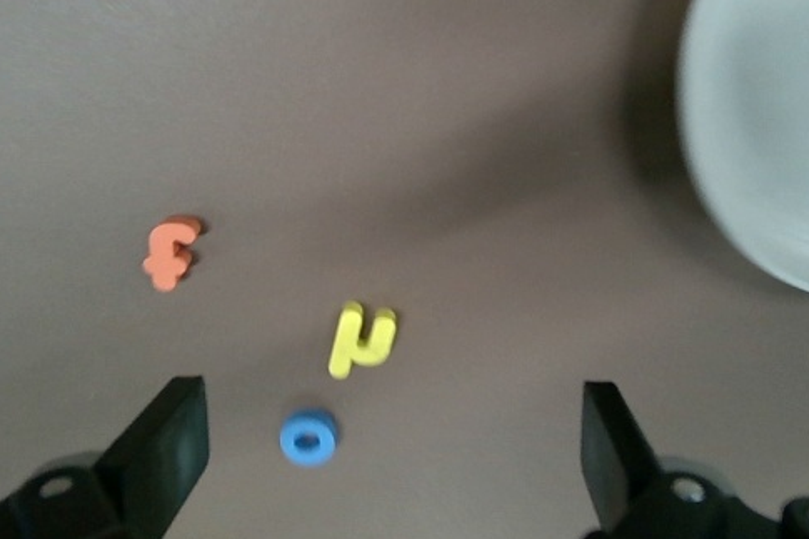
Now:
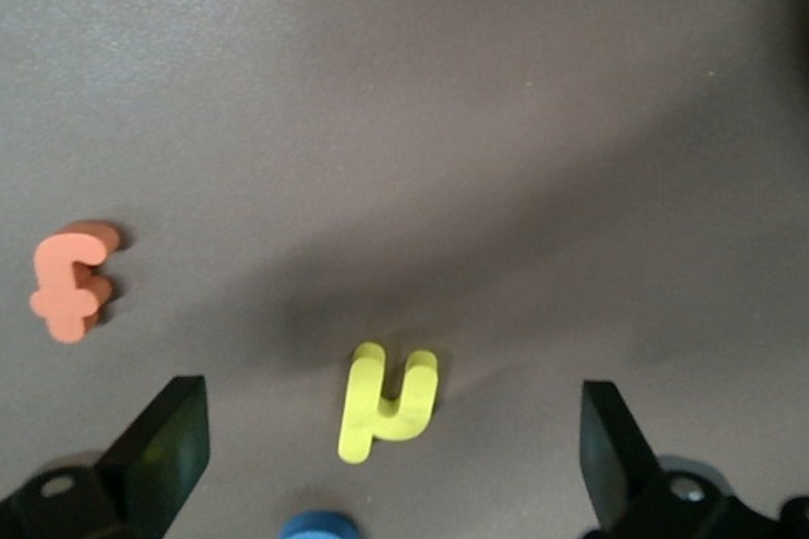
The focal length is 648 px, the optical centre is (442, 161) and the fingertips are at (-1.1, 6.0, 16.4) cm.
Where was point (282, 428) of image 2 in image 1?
[293, 352]
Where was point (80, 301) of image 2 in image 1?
[175, 265]
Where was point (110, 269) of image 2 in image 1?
[196, 246]
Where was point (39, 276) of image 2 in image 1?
[151, 248]
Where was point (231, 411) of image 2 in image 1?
[260, 340]
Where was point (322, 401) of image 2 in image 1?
[320, 335]
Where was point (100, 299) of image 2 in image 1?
[187, 264]
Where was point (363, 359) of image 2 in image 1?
[349, 312]
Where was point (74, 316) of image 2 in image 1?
[170, 274]
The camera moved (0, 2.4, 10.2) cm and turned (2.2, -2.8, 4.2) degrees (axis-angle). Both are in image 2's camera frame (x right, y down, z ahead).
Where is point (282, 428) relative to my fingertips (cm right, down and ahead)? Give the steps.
Same point in image 1: (293, 352)
Lens distortion: small
Corrected for the turn = (293, 352) rotated by (-2.2, 2.8, -4.2) degrees = (340, 387)
Parallax in x = 340 − 282 = 58 px
Pixels from centre = 340 − 442 = -102 px
Depth = (focal length × move right − pixels from centre × move ahead) / parallax = (648 × 0 − (-102) × 10.2) / 58 = (0 − (-1040.4)) / 58 = 1040.4 / 58 = 17.9 cm
Right of the camera = (x − centre x) × depth / focal length = (282 − 442) × 17.9 / 648 = -4.4 cm
Down from the camera = (y − centre y) × depth / focal length = (428 − 161) × 17.9 / 648 = 7.4 cm
From the fingertips = (right, down, depth) − fingertips = (-4.4, 7.4, 17.9) − (-1.1, 6.0, 16.4) = (-3.3, 1.4, 1.5) cm
Between the fingers? maybe
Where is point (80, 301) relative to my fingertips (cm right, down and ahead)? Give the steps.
Same point in image 1: (175, 265)
Lens distortion: small
Corrected for the turn = (175, 265) rotated by (-2.2, 2.8, -4.2) degrees = (219, 306)
Parallax in x = 219 − 80 = 139 px
Pixels from centre = 219 − 442 = -223 px
Depth = (focal length × move right − pixels from centre × move ahead) / parallax = (648 × 0 − (-223) × 10.2) / 139 = (0 − (-2274.6)) / 139 = 2274.6 / 139 = 16.4 cm
Right of the camera = (x − centre x) × depth / focal length = (80 − 442) × 16.4 / 648 = -9.2 cm
Down from the camera = (y − centre y) × depth / focal length = (301 − 161) × 16.4 / 648 = 3.5 cm
From the fingertips = (right, down, depth) − fingertips = (-9.2, 3.5, 16.4) − (-1.1, 6.0, 16.4) = (-8.1, -2.5, 0.0) cm
Between the fingers? no
